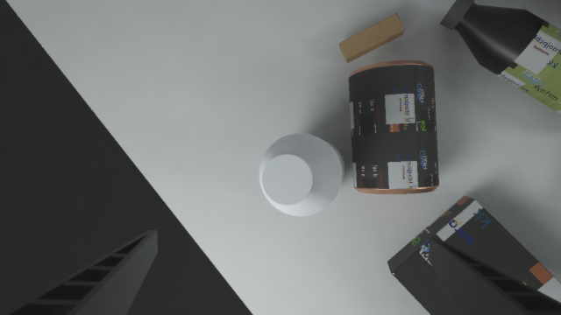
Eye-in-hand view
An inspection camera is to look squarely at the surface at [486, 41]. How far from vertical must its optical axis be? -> 49°
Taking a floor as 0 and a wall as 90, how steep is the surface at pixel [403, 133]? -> 7°
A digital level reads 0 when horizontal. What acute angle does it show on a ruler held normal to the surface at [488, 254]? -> 90°
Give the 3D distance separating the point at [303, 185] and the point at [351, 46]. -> 198 mm
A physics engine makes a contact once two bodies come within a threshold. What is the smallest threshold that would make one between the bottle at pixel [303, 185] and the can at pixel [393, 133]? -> 8 mm
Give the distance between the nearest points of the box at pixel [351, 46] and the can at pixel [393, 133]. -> 21 mm
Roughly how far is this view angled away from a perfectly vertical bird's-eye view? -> 11°
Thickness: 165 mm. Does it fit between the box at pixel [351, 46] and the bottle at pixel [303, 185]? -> no
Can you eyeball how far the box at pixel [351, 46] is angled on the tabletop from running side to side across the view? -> 25°
